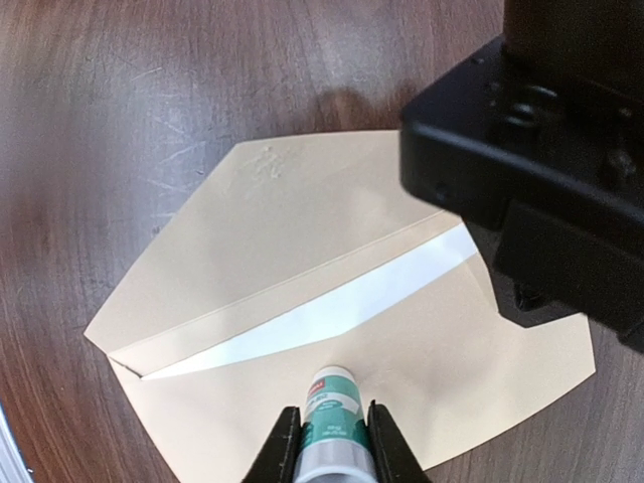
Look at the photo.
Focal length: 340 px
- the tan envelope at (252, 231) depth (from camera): 13 centimeters
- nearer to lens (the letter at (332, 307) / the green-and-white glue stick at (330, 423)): the green-and-white glue stick
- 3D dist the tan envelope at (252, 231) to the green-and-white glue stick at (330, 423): 8 centimeters
